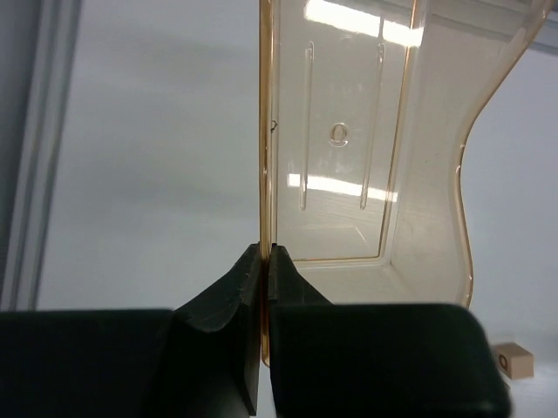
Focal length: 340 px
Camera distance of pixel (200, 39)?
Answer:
about 37 cm
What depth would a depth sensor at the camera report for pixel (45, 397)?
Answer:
about 3 cm
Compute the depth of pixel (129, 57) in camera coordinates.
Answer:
about 37 cm
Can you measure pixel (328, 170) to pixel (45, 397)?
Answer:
about 15 cm
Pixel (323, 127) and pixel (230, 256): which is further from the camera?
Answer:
pixel (230, 256)
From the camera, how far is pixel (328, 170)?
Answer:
about 17 cm
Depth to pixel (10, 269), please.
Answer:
about 38 cm
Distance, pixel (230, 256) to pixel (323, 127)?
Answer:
about 27 cm
